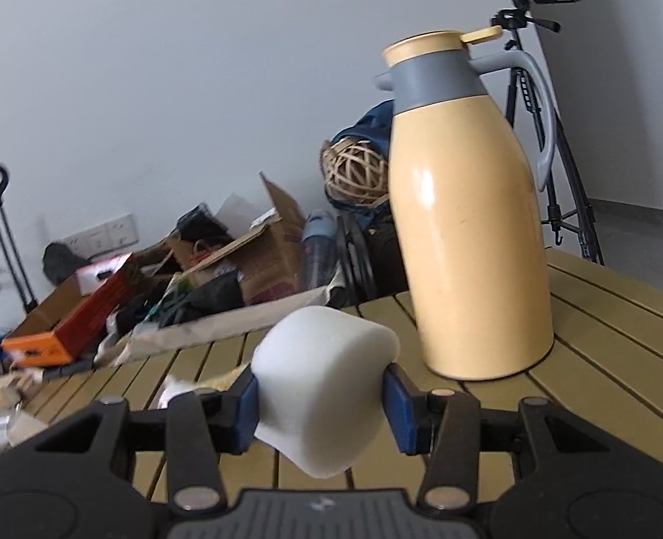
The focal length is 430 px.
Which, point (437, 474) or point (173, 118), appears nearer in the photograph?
point (437, 474)

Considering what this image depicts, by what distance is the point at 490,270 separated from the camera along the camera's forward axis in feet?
1.133

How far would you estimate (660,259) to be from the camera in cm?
154.7

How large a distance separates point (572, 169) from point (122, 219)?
4.271 feet

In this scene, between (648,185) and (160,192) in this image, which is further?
(648,185)

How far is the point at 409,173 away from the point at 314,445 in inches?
11.25

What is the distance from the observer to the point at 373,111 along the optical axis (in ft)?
3.493

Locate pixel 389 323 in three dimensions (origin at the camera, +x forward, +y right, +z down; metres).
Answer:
(0.566, 0.078, 0.073)

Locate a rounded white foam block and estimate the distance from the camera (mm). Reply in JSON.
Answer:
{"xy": [323, 387], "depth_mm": 118}

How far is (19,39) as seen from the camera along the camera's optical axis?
3.261 ft

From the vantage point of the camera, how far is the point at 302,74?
3.717 feet

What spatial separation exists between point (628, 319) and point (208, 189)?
1085 mm

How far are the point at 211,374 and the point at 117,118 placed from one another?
94.7cm

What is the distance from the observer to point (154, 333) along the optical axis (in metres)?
0.714

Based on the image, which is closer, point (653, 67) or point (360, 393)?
point (360, 393)

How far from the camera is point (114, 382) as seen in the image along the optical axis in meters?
0.602

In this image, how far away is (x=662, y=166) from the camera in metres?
1.764

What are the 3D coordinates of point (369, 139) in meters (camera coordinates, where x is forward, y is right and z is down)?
(1.036, 0.096, -0.327)
